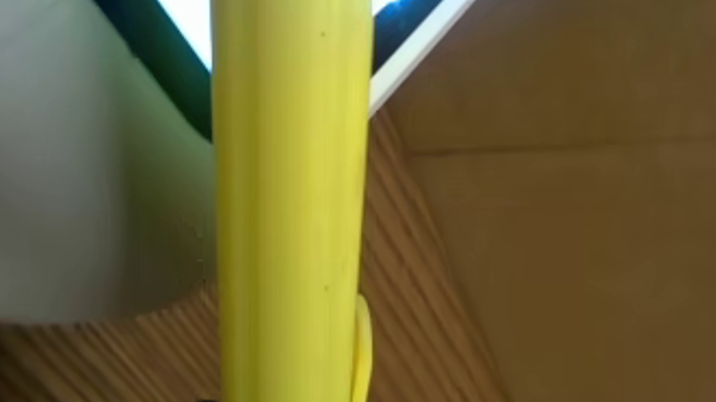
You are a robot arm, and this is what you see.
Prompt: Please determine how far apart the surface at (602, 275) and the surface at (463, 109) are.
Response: 0.076 meters.

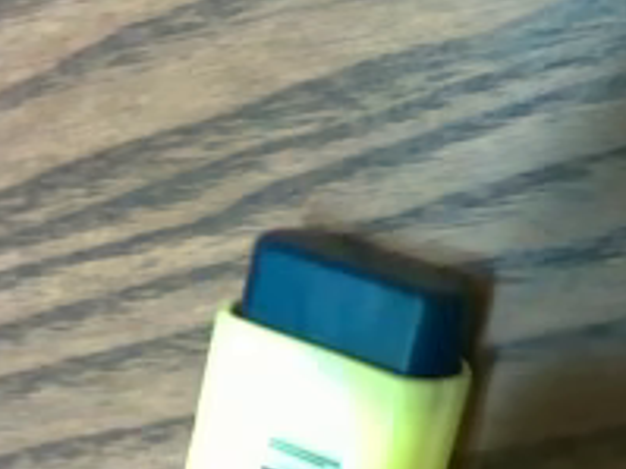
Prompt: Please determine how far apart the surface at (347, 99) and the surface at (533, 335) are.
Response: 0.031 meters.

